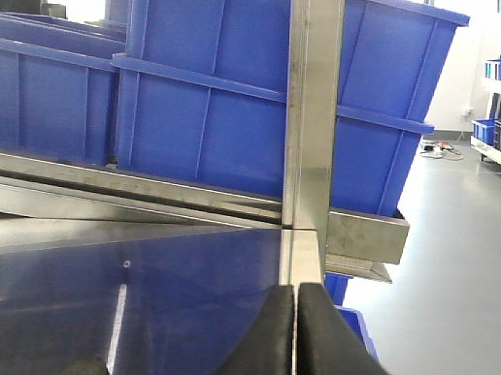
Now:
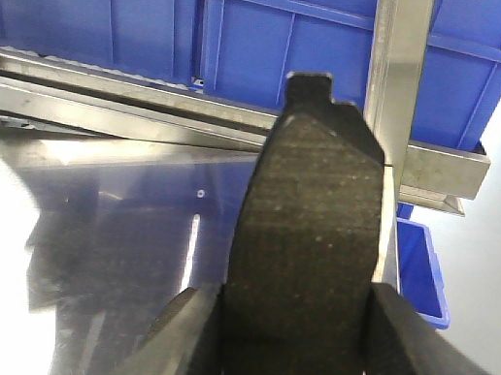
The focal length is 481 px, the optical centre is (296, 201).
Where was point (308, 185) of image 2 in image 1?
moved
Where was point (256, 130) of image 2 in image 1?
[175, 203]
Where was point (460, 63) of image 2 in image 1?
[370, 133]
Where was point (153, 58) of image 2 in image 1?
[64, 139]
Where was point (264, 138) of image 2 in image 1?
[183, 209]
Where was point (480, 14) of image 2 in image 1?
[382, 88]
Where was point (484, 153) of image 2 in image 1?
[402, 218]
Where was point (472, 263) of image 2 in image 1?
[408, 353]
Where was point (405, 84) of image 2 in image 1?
[320, 148]
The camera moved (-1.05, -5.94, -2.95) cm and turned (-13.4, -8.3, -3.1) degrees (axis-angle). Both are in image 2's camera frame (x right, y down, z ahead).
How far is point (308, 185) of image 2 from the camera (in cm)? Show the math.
Same point in image 1: it moved, so can't triangulate
Estimated depth ≈ 11.2 cm
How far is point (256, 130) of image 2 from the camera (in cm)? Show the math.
Same point in image 1: (175, 203)
Lens distortion: small
Without the rotation = (175, 203) rotated by (13.4, 8.3, 3.1) degrees = (248, 85)
Disparity in y = 85 - 130 = -45 px
Pixels from centre = 85 - 201 = -116 px
Depth = (focal length · move down - pixels from centre · move ahead) / disparity = (481 · (-5.94) - (-116) · (-2.95)) / (-45) = (-2857.14 - 342.2) / (-45) = -3199.34 / (-45) = 71.1 cm
